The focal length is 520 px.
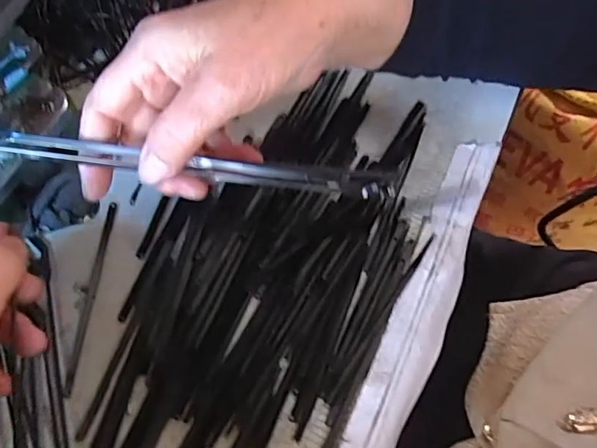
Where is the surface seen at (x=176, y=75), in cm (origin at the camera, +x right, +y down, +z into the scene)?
(-5.3, -6.4, 22.2)

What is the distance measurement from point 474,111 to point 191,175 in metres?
0.174

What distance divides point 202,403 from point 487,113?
0.733 feet

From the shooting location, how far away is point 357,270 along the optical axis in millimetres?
261

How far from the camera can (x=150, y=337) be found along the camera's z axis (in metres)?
0.242

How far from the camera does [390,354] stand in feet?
0.789

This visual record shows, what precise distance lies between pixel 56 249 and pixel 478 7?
0.803 feet

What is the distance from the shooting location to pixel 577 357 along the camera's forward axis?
0.228 meters

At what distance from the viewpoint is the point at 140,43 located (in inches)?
8.55

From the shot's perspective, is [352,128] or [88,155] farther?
[352,128]

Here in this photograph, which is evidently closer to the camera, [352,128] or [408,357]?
[408,357]

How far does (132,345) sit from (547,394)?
0.181m

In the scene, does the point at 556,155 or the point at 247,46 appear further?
the point at 556,155

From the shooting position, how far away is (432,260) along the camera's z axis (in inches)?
10.37

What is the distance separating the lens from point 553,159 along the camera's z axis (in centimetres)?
60.2

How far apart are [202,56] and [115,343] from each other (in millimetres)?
137

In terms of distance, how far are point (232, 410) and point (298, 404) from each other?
0.096 ft

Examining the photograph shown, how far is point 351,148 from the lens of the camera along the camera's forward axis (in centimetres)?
29.8

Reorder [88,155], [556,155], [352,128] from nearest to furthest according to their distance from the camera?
[88,155], [352,128], [556,155]

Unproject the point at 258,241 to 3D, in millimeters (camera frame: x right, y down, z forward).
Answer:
(-20, 9, 259)

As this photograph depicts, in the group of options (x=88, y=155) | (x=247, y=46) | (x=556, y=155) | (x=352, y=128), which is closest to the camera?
(x=247, y=46)

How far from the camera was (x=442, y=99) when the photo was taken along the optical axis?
1.032 ft

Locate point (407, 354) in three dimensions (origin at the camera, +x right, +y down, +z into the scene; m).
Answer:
(0.049, 0.059, 0.242)
